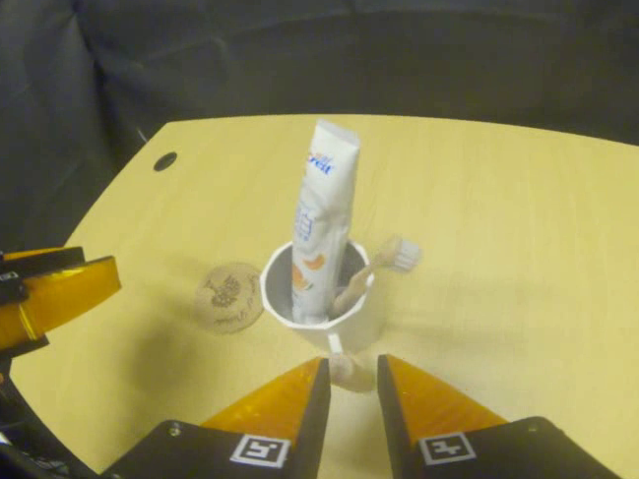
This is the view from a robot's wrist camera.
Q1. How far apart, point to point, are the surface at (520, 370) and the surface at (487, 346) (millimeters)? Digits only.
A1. 41

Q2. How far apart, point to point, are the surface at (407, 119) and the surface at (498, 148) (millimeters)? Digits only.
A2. 169

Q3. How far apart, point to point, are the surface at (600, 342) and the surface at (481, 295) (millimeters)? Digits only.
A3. 138

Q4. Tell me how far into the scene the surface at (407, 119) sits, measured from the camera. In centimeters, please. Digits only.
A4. 48.3

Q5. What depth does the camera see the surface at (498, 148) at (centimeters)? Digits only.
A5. 38.8

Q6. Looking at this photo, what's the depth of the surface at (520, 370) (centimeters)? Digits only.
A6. 21.1

